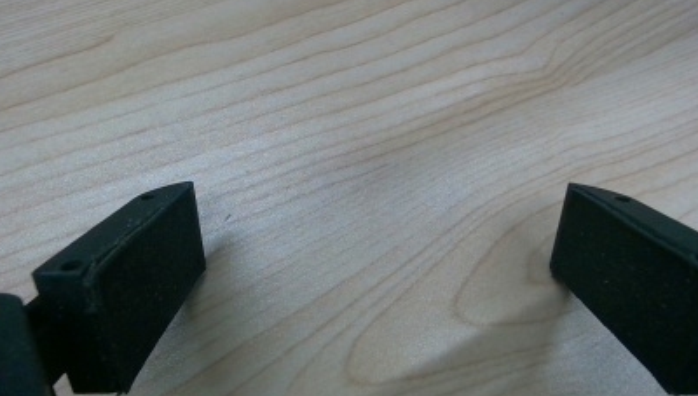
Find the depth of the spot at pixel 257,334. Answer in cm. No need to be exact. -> 9
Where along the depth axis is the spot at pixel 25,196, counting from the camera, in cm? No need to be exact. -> 10
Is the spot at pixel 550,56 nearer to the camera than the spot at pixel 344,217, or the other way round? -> spot at pixel 344,217
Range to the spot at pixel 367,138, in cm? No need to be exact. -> 11
